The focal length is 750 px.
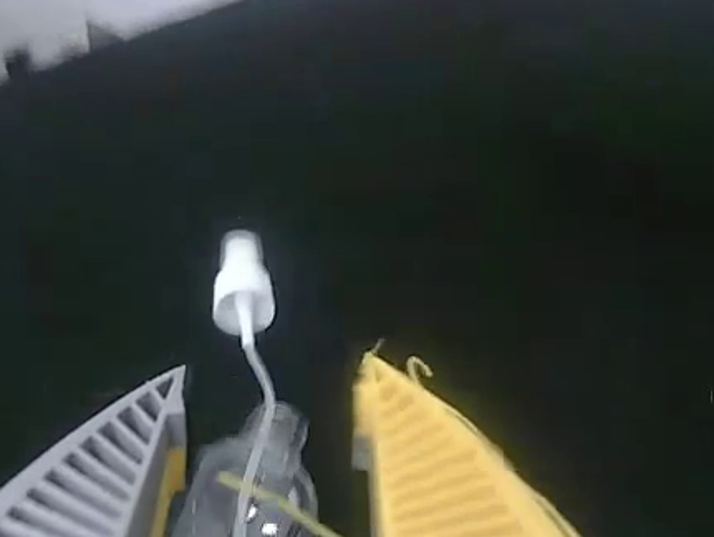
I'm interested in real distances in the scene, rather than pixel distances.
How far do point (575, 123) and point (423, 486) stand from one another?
41.1 centimetres

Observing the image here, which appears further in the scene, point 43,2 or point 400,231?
point 43,2

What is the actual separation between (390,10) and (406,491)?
58.9cm

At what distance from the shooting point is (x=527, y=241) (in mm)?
381

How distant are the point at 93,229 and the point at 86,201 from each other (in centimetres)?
3.0

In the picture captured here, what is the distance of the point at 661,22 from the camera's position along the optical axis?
60.0cm

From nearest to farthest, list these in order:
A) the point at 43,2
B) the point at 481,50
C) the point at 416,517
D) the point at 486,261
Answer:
the point at 416,517, the point at 486,261, the point at 481,50, the point at 43,2

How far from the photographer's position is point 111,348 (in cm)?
31.9

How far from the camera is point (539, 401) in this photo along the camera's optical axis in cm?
30.0

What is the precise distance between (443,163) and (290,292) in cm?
14.0

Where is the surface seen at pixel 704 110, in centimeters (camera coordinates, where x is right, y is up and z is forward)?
(21.1, 9.7, 48.8)

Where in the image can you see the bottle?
[241,524]

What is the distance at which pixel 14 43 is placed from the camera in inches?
64.55

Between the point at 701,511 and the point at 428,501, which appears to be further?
the point at 701,511

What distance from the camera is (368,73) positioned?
539 millimetres

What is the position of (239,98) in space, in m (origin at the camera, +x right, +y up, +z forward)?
(-0.080, 0.116, 0.509)

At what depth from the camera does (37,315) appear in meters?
0.335

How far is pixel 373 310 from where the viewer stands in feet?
1.119
